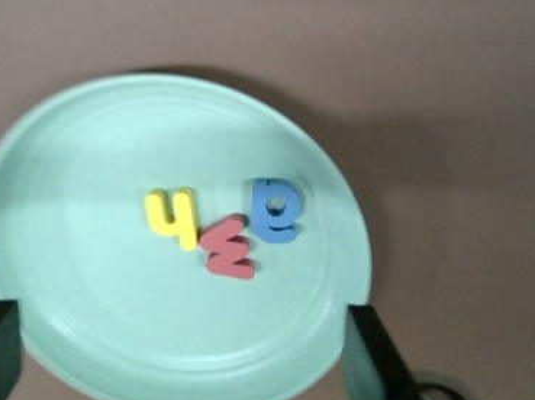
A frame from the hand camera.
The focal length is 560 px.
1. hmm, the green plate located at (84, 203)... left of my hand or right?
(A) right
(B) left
B
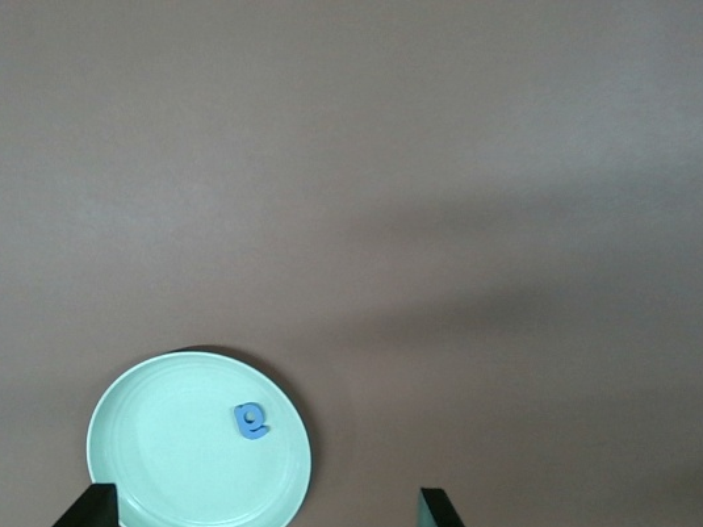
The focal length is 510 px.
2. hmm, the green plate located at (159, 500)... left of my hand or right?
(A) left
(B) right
A
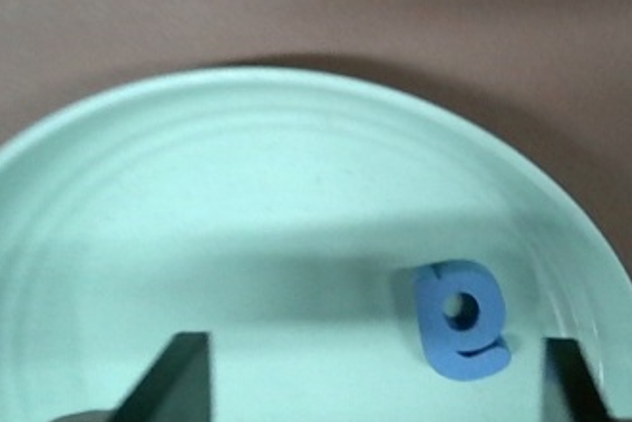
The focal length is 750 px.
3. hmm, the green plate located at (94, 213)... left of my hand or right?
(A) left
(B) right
A
